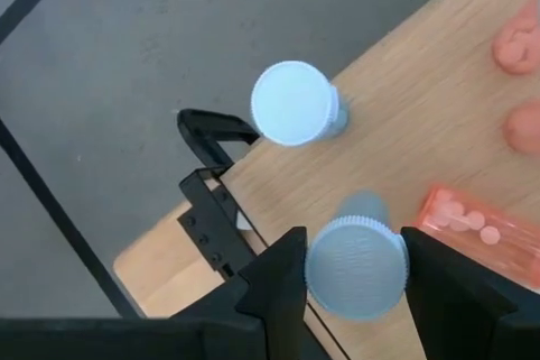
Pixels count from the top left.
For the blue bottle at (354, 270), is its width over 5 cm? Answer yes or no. no
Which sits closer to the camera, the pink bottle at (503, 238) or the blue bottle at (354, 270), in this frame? the blue bottle
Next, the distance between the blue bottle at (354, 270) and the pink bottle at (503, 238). about 9.5 cm
